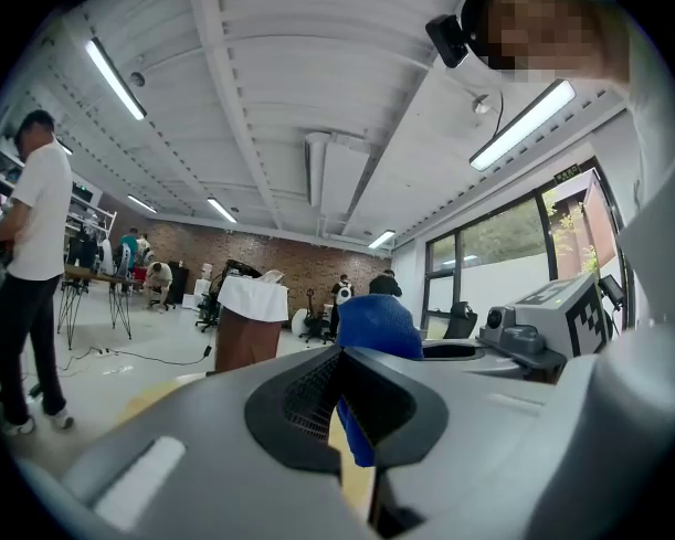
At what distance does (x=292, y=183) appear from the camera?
2.830 m

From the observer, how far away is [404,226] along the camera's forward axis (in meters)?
3.782

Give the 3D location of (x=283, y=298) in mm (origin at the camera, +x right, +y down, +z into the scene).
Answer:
(-363, 194, 1080)

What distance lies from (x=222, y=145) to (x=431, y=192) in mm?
3460

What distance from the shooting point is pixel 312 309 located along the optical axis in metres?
4.018

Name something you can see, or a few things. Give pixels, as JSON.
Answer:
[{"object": "cloth", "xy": [376, 325]}]

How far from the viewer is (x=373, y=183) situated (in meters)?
2.318

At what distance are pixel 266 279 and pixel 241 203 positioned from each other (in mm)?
3331

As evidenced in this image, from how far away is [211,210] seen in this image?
12.722 ft

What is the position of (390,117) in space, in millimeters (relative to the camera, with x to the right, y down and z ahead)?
(570, -1651, 1362)

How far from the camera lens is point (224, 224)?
436.0cm

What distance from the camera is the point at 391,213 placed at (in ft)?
10.958

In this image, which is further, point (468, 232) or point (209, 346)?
point (468, 232)

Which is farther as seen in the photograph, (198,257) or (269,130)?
(198,257)

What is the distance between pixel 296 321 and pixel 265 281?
2423 mm

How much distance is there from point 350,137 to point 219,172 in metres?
2.615

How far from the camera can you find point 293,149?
2.014m

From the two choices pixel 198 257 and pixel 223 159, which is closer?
pixel 223 159
